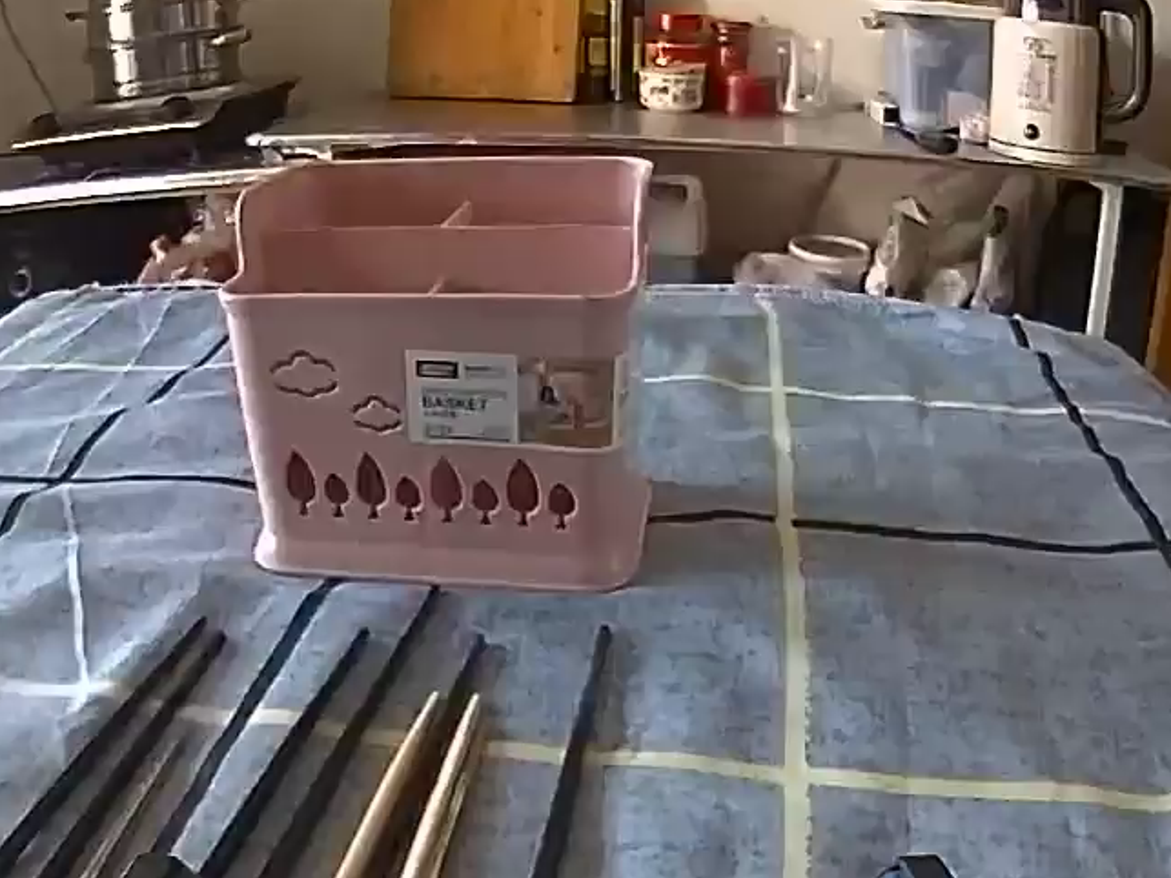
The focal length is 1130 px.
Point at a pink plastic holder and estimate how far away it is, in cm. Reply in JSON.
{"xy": [428, 323], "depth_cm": 36.7}
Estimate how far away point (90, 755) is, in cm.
32.6
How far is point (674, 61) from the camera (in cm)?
152.6
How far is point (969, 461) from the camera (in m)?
0.483
